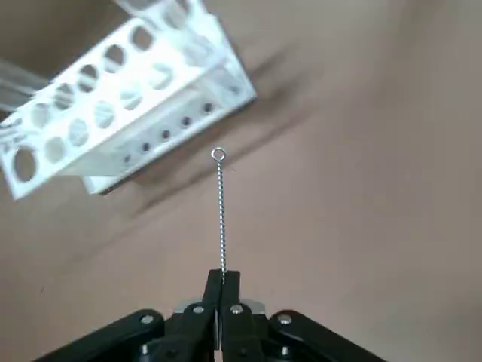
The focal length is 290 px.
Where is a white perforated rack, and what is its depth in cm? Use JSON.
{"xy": [164, 77], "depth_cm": 21.5}
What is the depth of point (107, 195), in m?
0.34
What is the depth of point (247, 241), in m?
0.30
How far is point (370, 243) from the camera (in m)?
0.27
